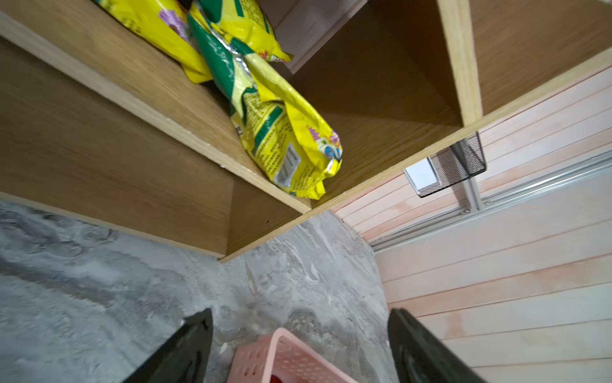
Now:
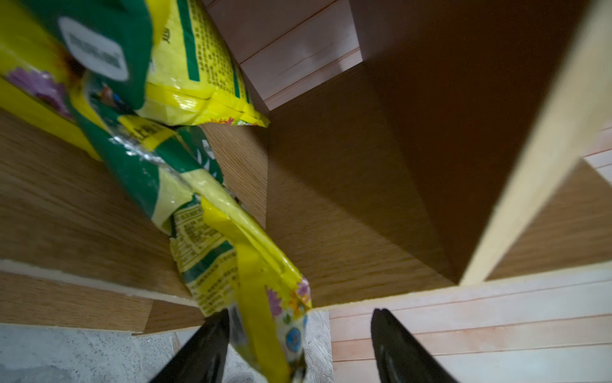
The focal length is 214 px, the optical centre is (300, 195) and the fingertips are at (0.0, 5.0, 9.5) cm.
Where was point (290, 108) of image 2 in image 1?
[310, 64]
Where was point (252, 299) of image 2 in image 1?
[300, 132]
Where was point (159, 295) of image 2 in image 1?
[240, 167]
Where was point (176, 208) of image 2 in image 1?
[243, 90]
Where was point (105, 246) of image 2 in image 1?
[207, 127]
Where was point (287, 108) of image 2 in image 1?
[307, 65]
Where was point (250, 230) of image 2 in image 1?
[292, 94]
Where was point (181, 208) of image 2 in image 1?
[246, 92]
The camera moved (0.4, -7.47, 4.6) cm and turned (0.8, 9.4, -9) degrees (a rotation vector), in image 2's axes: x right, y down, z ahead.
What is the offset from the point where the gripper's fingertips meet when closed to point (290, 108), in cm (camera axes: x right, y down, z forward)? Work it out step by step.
Same point in image 1: (310, 64)
Lens distortion: small, but non-square pixels can throw off triangulation
Depth ≈ 29.4 cm
Right of the camera ≈ -1.4 cm
Down from the camera ≈ -11.2 cm
From the fingertips = (right, down, depth) - fingertips = (-1.4, -11.2, 29.4) - (0.0, 5.0, 9.5) = (-1.4, -16.2, 19.9) cm
Would the fingertips close on that exact spot? no
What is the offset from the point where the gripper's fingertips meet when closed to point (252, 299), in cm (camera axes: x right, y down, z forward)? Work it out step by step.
Same point in image 1: (300, 132)
Lens distortion: small
Corrected for the turn = (300, 132) rotated by (-0.8, -9.4, 9) degrees = (275, 133)
Disparity in y = 133 - 299 = -166 px
Pixels from centre = 133 - 195 = -62 px
Depth = (focal length * move down - pixels from centre * move ahead) / disparity = (214 * (-7.47) - (-62) * 4.6) / (-166) = (-1598.58 - (-285.2)) / (-166) = -1313.38 / (-166) = 7.9 cm
Right of the camera ≈ -1.8 cm
Down from the camera ≈ 3.6 cm
From the fingertips = (right, down, depth) - fingertips = (-1.8, 3.6, 7.9) - (0.0, 5.0, 9.5) = (-1.8, -1.4, -1.6) cm
Would the fingertips close on that exact spot? no
